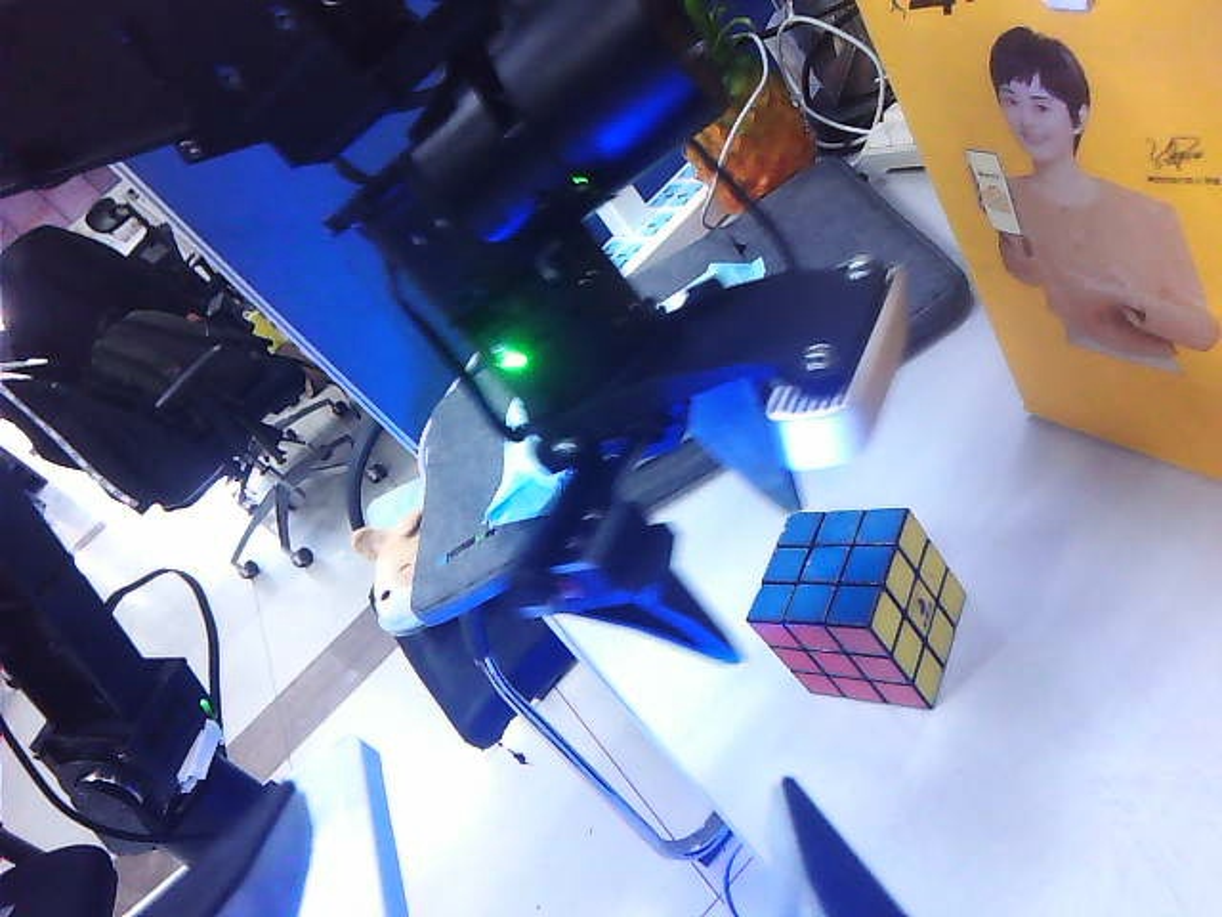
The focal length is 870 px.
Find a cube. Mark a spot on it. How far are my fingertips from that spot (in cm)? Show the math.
Where the fingertips would meet: pixel (540, 794), depth ≈ 9.6 cm
Cube: pixel (860, 602), depth ≈ 32.8 cm
Forward = object depth − fingertip depth = 32.8 − 9.6 = 23.2 cm
Right of the fingertips ≈ 9.9 cm
Down from the fingertips ≈ 1.8 cm
Total distance = √(forward² + right² + down²) = √(23.2² + 9.9² + 1.8²) = 25.3 cm
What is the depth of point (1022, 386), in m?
0.405
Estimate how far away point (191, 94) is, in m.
0.234
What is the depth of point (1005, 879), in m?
0.287
